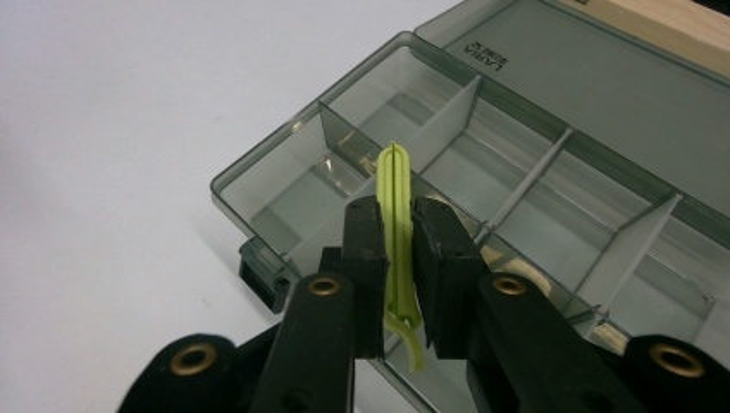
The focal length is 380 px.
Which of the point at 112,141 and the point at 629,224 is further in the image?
the point at 112,141

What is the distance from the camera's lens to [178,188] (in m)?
0.206

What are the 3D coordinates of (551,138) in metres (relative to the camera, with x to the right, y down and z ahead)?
(0.088, -0.032, 0.174)

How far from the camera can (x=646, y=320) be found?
16.6cm

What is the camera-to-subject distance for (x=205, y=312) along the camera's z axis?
0.572ft

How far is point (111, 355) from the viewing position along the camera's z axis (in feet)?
0.548

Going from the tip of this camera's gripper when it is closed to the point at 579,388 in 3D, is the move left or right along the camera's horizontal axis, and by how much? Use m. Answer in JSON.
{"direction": "right", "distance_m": 0.019}

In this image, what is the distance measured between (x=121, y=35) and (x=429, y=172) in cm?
24.2

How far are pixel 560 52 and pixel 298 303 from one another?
251 mm

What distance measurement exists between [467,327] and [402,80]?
0.179 m

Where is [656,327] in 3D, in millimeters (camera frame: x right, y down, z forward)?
(130, 54, 164)

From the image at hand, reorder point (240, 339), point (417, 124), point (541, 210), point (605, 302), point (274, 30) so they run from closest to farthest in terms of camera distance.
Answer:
1. point (605, 302)
2. point (240, 339)
3. point (541, 210)
4. point (417, 124)
5. point (274, 30)

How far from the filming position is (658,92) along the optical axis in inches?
8.78

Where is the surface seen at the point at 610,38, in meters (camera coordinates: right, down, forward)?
(0.162, -0.110, 0.244)

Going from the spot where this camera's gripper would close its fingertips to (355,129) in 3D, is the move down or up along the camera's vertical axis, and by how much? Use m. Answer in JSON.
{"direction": "up", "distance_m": 0.041}

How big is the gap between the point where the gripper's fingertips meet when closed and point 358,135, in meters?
0.069

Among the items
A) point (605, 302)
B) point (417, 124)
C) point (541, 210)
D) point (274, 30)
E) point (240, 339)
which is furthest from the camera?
point (274, 30)

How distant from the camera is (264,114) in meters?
0.228

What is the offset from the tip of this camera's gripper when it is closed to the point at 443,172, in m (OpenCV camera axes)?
(0.034, -0.024, 0.091)

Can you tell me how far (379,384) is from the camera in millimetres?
158

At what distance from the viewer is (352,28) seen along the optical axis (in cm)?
26.1

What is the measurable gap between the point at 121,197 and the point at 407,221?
18.2 centimetres

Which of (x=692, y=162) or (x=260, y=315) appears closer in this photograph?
(x=260, y=315)

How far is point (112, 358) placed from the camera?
0.166 m

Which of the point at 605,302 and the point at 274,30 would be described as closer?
the point at 605,302

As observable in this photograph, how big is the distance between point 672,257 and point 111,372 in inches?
10.35

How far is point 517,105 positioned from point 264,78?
15.6cm
